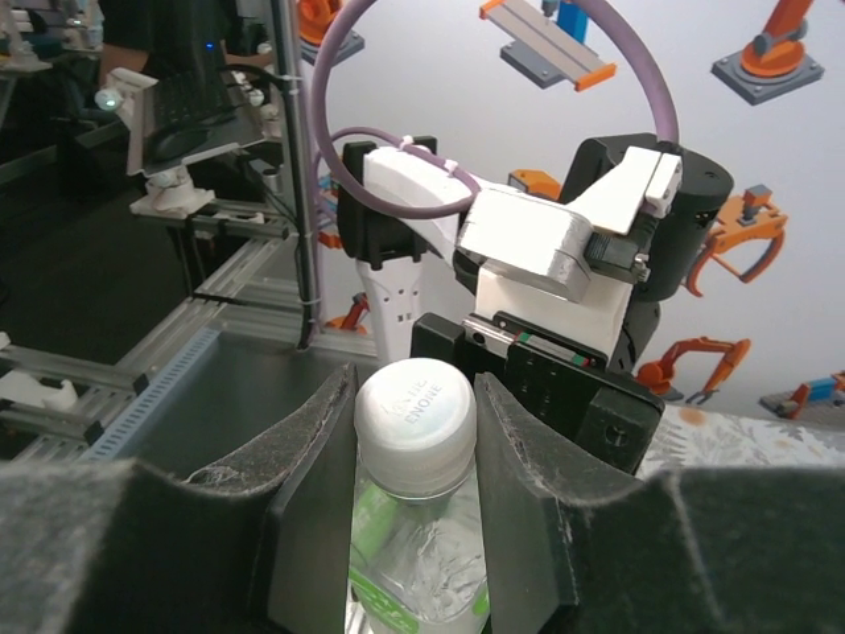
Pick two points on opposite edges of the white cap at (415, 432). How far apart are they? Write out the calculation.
Actual span ~ 3.6 cm
Endpoints: (415, 358), (415, 497)
Apparent span = 497 - 358 = 139 px
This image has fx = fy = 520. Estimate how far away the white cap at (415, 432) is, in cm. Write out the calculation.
Depth = focal length * actual span / apparent span = 520 * 3.6 / 139 = 13.5 cm
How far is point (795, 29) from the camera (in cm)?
60.4
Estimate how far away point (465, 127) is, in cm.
75.2
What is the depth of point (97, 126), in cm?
344.1
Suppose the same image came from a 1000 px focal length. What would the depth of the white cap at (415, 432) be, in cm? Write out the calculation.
Depth = focal length * actual span / apparent span = 1000 * 3.6 / 139 = 25.9 cm
